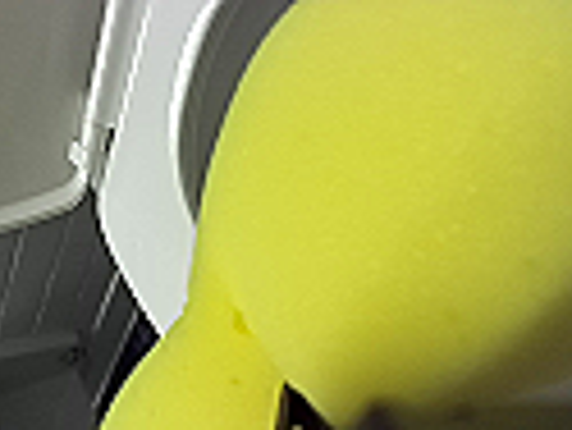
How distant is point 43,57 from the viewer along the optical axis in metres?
0.277

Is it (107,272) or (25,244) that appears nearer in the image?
(25,244)

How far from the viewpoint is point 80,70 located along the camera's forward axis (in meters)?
0.295

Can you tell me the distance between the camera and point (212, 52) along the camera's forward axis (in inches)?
11.11

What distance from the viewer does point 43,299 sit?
778mm

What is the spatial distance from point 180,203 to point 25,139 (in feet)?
0.436

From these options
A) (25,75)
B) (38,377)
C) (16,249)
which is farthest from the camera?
(38,377)

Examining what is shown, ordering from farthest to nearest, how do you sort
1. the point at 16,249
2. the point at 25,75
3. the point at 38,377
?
the point at 38,377 > the point at 16,249 > the point at 25,75

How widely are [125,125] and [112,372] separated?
1034mm

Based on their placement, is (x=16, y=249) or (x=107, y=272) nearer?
(x=16, y=249)

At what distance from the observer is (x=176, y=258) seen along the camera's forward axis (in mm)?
293

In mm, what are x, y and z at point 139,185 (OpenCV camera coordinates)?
(-117, -24, 310)

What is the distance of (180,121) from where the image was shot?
0.289 m

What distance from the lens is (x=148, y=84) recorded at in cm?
29.6

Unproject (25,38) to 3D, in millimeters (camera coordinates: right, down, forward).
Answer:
(-183, -124, 266)

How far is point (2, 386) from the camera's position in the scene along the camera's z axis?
77.6 cm

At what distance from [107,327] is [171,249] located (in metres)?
0.821

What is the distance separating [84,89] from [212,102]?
0.103 metres

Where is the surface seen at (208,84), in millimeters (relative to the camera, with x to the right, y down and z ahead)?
(-58, -97, 294)

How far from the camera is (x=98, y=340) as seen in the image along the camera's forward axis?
987mm

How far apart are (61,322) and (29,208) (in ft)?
2.189

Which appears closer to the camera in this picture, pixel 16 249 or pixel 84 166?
pixel 84 166

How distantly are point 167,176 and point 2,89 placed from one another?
13.1cm
